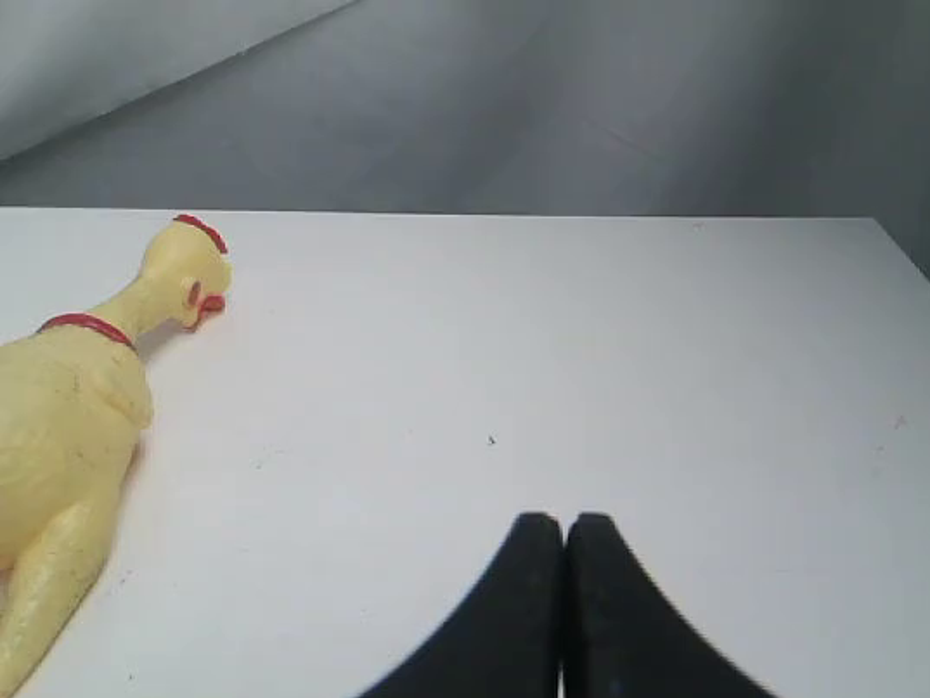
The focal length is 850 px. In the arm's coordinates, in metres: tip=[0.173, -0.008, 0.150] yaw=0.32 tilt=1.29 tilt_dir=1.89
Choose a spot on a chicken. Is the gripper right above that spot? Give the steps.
Chicken: pixel (71, 433)
Spot straight below the gripper: below the image
Error right in the image ≈ -0.195 m
Error up in the image ≈ 0.194 m
Image right, in the arm's axes = (cos(yaw), sin(yaw)) = (cos(0.32), sin(0.32)) = (0.949, 0.315)
Image up, in the arm's axes = (-sin(yaw), cos(yaw)) = (-0.315, 0.949)
Move = error right × image right + error up × image up = -0.195 × (0.949, 0.315) + 0.194 × (-0.315, 0.949) = (-0.246, 0.123) m
New position = tip + move = (0.173, -0.008) + (-0.246, 0.123) = (-0.073, 0.115) m
Distance to move = √((-0.246)² + 0.123²) = 0.275 m
Lined up (within 0.02 m)? 0.275 ≥ 0.02, so no
